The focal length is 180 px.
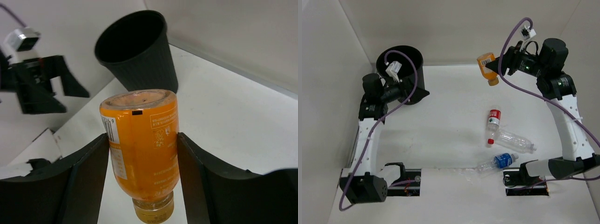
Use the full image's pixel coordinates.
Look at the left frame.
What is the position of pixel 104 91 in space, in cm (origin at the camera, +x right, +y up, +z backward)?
(-21.5, 10.4, -87.1)

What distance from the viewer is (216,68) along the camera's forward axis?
28.16 inches

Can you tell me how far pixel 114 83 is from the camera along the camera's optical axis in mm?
878

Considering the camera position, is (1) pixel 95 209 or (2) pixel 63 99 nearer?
(1) pixel 95 209

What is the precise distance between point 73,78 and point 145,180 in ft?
1.225

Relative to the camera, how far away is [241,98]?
0.614m

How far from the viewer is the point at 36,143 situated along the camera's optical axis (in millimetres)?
856

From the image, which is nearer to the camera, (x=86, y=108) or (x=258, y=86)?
(x=258, y=86)

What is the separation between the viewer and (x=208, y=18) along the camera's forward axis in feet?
2.072

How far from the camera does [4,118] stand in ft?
2.421

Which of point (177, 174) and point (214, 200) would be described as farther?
point (177, 174)

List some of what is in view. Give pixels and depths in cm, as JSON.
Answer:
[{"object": "bottle", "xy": [142, 154], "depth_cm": 13.0}]

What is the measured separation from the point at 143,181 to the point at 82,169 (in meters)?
0.059

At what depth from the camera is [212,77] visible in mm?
699

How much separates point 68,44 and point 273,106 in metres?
0.777

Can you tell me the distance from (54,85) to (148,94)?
74.8 centimetres

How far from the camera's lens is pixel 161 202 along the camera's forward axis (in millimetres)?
155

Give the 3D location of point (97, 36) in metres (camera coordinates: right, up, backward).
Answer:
(-0.228, 0.334, -0.798)
